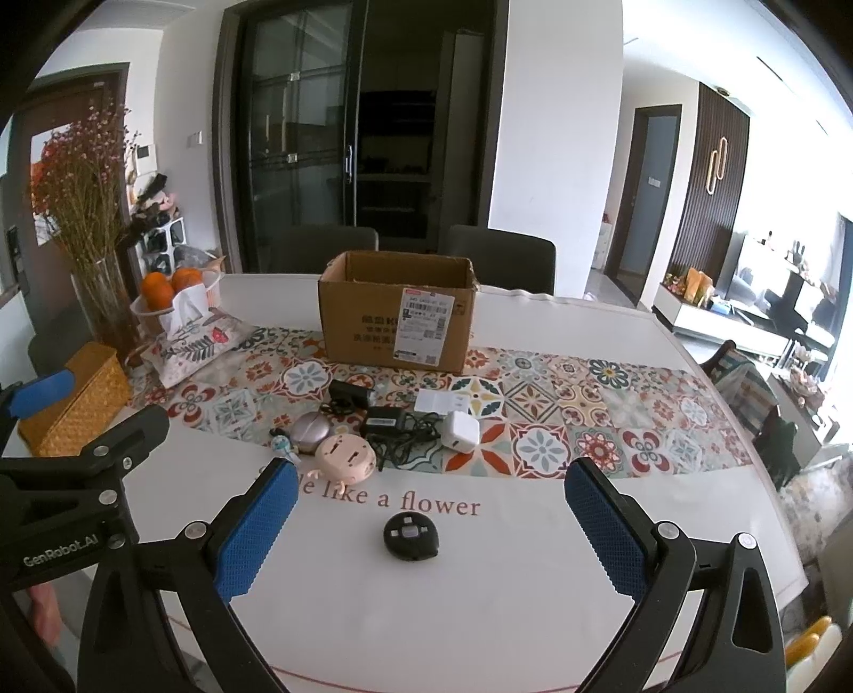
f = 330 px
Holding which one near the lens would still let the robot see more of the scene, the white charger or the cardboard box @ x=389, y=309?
the white charger

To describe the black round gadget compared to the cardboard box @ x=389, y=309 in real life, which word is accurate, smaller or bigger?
smaller

